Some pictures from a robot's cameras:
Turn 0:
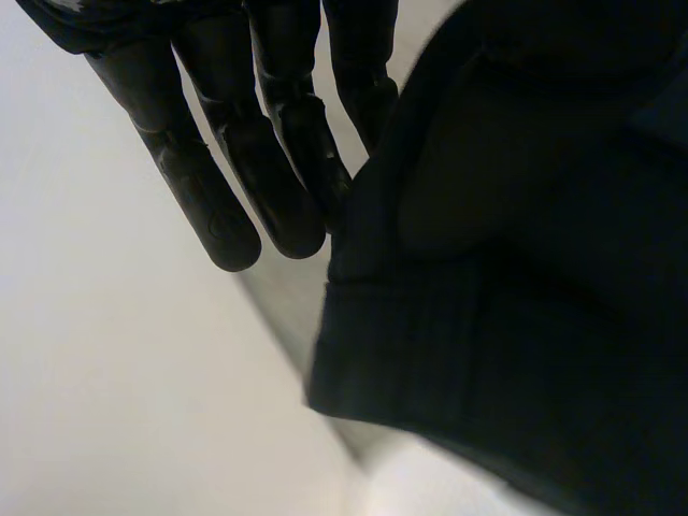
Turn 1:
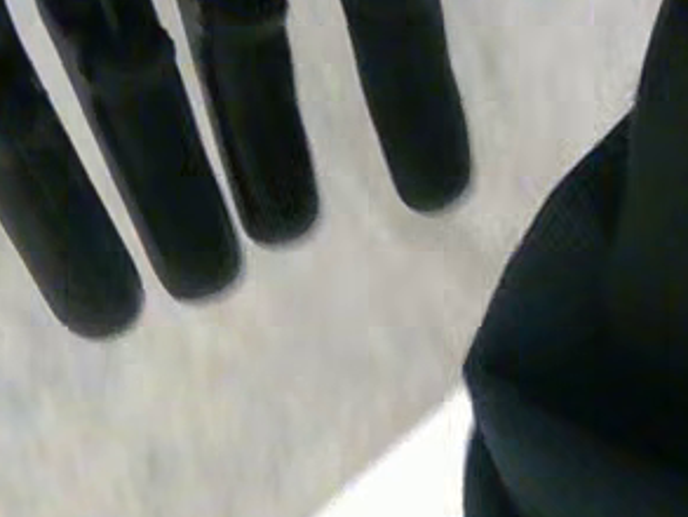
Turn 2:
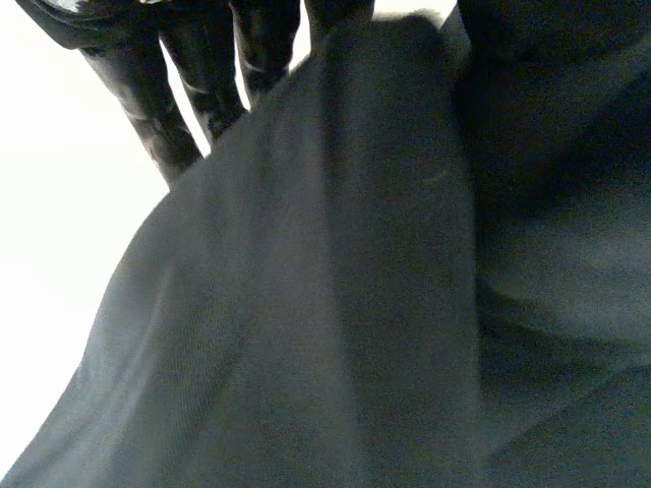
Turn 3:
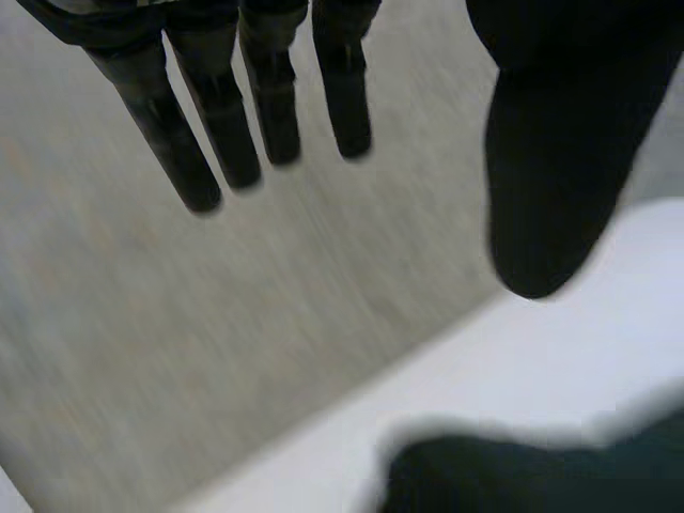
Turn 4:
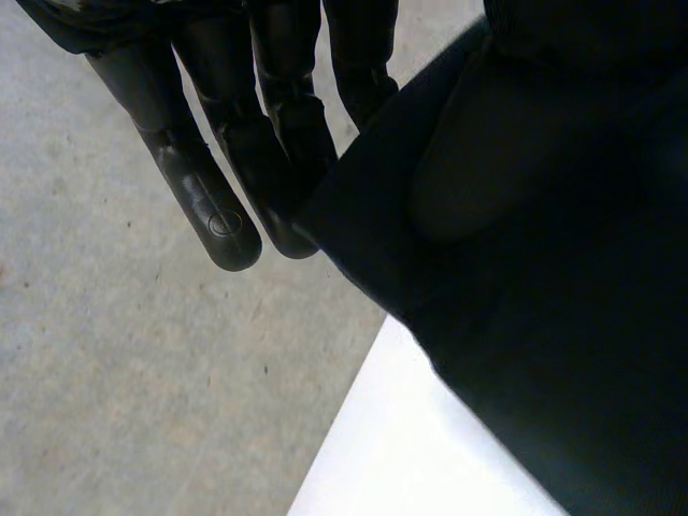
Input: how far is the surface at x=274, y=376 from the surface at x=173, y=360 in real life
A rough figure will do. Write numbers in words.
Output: one hundred fifteen millimetres
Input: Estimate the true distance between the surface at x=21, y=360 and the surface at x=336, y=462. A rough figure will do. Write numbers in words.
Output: three hundred fifty-three millimetres
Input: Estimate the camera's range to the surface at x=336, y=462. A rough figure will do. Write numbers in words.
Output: four hundred twenty-five millimetres
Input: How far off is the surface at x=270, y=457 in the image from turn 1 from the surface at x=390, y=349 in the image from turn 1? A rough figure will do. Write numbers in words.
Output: one hundred seven millimetres
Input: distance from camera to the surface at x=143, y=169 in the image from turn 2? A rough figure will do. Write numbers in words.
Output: six hundred sixty-one millimetres
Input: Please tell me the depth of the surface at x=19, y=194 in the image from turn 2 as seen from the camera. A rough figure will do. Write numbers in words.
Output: six hundred fifty millimetres
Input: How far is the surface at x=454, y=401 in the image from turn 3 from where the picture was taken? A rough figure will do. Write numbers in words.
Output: five hundred seventy-three millimetres
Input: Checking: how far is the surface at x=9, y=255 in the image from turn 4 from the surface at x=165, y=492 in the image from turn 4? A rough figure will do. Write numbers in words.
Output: three hundred eleven millimetres
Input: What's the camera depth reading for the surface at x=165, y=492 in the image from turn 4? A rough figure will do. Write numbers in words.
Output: four hundred sixty-three millimetres
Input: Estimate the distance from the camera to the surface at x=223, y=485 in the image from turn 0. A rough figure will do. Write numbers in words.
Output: five hundred seventy-nine millimetres
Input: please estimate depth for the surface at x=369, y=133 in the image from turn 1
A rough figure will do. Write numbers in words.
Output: six hundred sixteen millimetres
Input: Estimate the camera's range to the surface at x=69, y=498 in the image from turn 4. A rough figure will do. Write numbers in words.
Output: four hundred forty-six millimetres
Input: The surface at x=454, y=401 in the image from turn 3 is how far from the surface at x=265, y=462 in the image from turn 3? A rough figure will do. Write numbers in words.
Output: three hundred eighteen millimetres
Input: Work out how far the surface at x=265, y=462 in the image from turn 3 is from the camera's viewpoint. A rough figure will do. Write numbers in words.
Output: six hundred sixty-four millimetres
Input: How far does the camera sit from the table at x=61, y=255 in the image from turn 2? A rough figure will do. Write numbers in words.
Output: six hundred one millimetres
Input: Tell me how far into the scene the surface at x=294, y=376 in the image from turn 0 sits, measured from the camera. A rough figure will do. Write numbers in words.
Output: five hundred ninety-four millimetres
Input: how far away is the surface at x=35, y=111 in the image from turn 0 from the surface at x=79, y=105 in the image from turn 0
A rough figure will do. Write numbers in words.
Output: fifty-two millimetres
